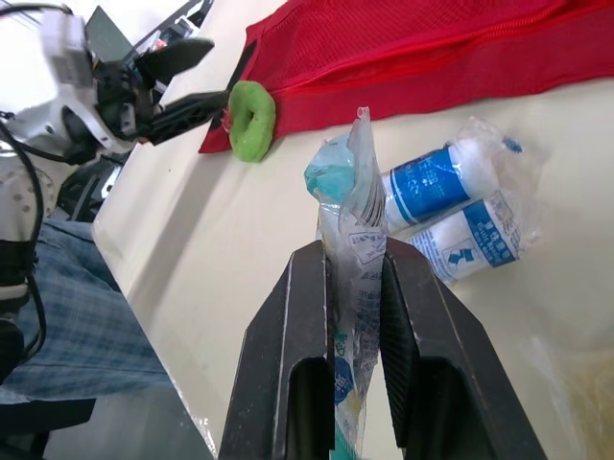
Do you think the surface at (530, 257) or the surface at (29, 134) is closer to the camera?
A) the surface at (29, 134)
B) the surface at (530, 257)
B
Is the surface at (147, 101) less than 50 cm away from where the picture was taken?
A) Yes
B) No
A
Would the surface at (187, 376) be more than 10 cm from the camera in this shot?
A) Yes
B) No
A
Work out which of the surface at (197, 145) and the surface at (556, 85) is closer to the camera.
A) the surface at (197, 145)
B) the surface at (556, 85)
B
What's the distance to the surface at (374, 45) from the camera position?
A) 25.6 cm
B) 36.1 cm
A
